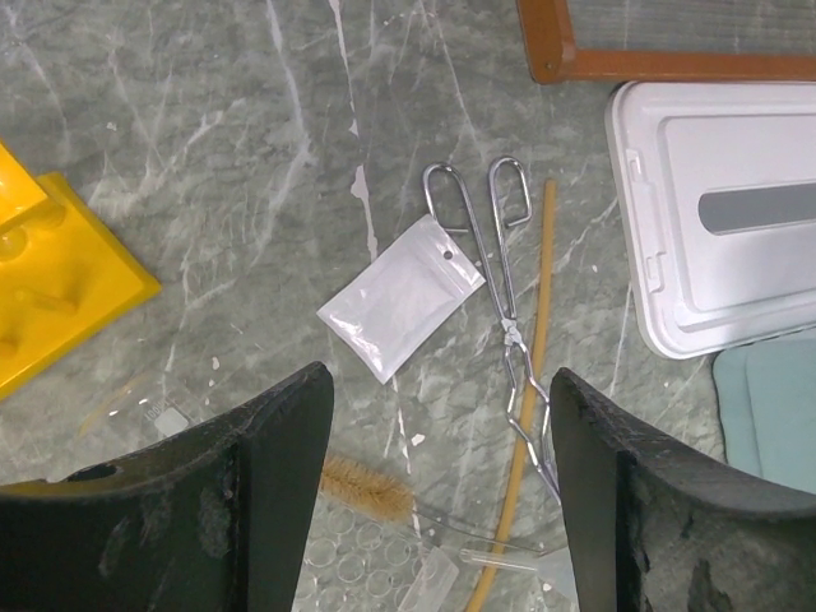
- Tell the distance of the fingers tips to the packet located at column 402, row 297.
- approx. 20.2 centimetres
